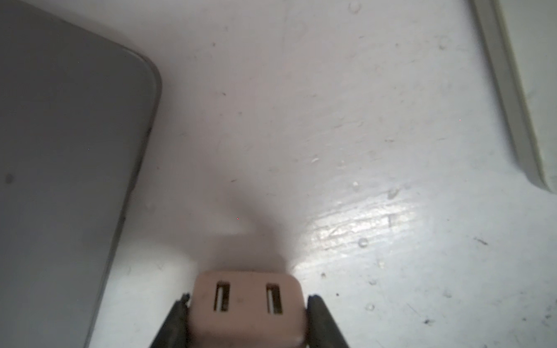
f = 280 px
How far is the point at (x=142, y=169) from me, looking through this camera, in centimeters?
9.6 centimeters.

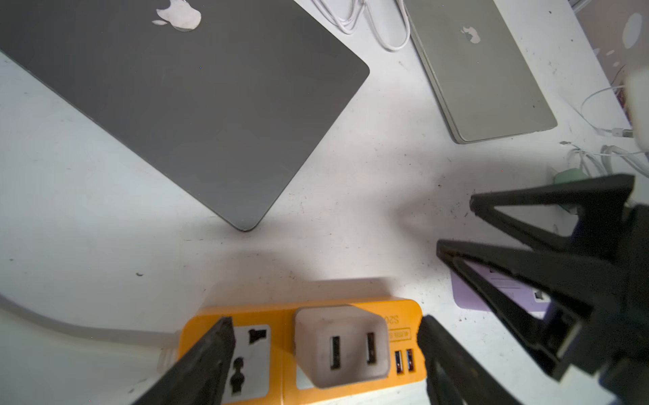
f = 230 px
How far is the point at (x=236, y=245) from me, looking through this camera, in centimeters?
16.8 centimeters.

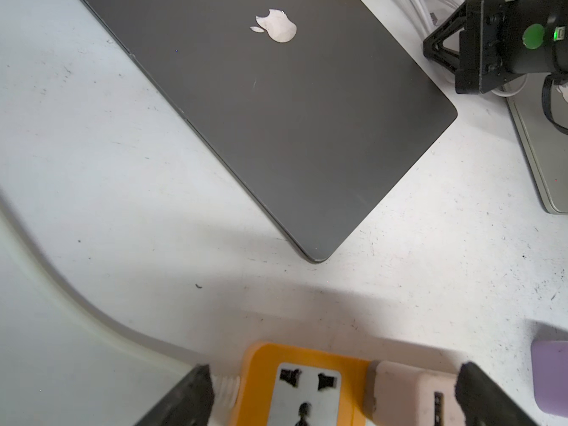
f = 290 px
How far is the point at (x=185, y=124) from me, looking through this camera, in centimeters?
20.5 centimeters.

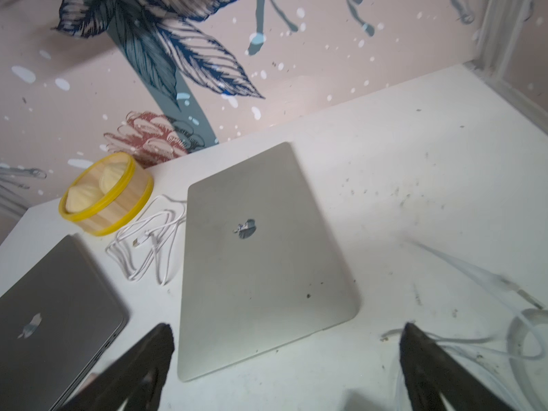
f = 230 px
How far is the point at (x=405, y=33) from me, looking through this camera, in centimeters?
43.1 centimeters.

